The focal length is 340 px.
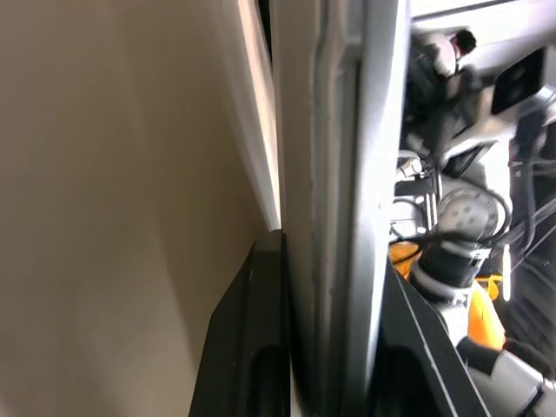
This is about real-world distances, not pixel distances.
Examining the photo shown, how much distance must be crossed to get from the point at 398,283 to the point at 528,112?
0.232 metres

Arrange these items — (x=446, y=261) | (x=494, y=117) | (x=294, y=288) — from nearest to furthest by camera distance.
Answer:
(x=294, y=288) < (x=494, y=117) < (x=446, y=261)

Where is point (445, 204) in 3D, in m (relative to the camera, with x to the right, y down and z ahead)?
(0.166, -0.003, 0.337)

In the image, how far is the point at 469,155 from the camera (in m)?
0.288

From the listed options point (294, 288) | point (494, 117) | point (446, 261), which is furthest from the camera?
point (446, 261)

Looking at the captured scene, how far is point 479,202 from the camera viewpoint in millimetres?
315

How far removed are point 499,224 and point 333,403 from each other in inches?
12.56

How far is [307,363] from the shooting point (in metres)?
0.064

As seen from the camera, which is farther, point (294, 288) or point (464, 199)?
point (464, 199)

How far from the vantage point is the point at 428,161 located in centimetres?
29.9

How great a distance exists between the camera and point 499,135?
253 millimetres

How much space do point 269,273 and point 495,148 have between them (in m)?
0.278

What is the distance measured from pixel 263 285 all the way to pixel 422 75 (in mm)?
277

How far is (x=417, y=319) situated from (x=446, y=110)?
25.5cm

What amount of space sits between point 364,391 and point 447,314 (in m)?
0.344

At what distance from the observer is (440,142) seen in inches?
11.07

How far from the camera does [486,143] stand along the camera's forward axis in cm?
26.8

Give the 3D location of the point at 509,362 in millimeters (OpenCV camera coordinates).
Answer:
(251, 167, 365)

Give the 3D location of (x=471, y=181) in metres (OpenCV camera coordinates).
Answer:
(0.177, -0.025, 0.311)

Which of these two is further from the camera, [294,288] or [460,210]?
[460,210]

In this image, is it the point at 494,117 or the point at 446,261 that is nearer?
the point at 494,117

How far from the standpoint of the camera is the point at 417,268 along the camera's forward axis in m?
0.376

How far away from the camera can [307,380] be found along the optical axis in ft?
0.216
